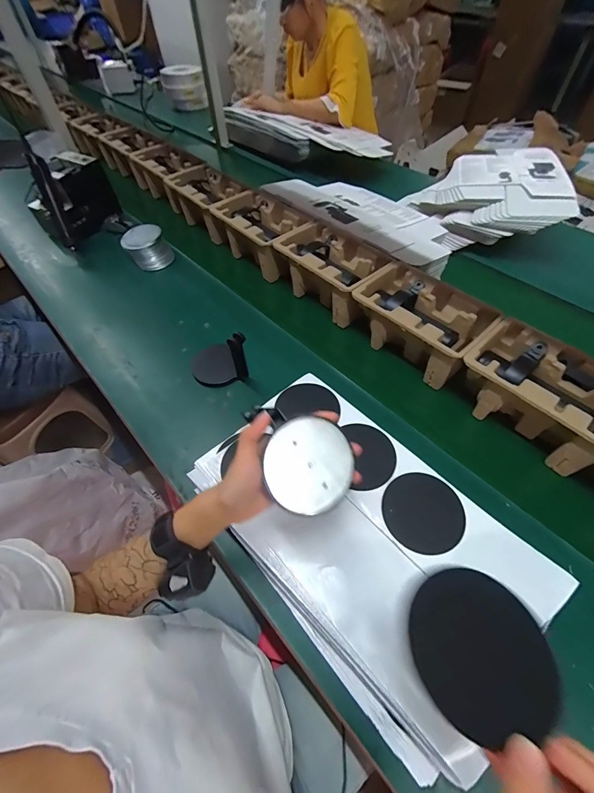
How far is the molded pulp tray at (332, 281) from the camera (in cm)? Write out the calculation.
Edge pixels: (273, 242), (390, 261)
Actual size ≈ 25.4 cm
Size in pixels = √((390 - 273)² + (261 - 242)²) = 119 px
Focal length ≈ 340 px
Depth = focal length · actual size / size in pixels = 340 · 25.4 / 119 = 72.6 cm
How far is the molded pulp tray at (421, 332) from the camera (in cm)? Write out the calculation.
Edge pixels: (352, 291), (462, 364)
Actual size ≈ 24.6 cm
Size in pixels = √((462 - 352)² + (364 - 291)²) = 132 px
Depth = focal length · actual size / size in pixels = 340 · 24.6 / 132 = 63.4 cm
